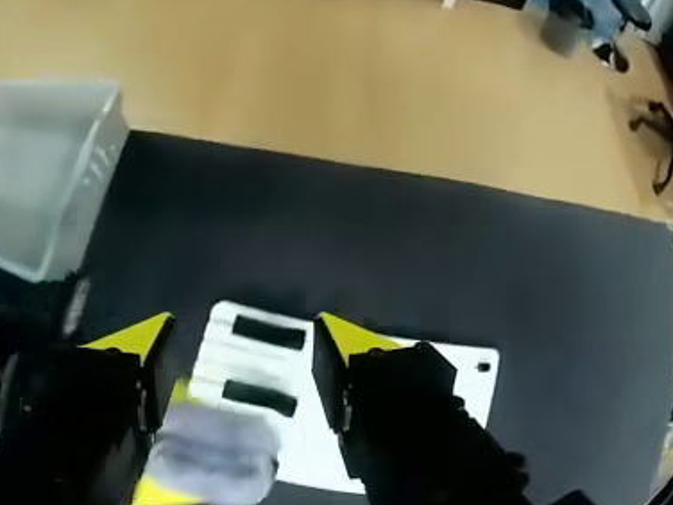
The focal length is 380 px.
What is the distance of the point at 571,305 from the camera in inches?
15.50

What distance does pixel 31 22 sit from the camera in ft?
4.557

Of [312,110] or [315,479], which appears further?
[312,110]

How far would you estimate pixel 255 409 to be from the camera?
1.094ft

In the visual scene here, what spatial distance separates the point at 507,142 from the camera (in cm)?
135.1

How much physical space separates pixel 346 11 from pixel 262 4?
1.326 feet

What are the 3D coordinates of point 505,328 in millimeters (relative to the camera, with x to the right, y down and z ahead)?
(187, 88, 382)

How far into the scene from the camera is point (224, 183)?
1.329 ft

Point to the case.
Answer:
[210,462]

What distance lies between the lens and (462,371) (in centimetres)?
36.1

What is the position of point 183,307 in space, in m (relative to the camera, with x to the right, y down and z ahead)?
(-0.152, 0.059, 0.362)

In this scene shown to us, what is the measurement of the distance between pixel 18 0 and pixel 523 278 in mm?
3060

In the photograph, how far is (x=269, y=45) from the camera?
55.09 inches

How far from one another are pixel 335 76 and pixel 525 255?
1.209 meters

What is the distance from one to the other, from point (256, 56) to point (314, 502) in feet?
5.000

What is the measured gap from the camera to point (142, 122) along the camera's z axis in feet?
4.122

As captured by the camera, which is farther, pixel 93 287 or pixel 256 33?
pixel 256 33

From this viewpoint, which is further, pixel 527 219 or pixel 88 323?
pixel 527 219
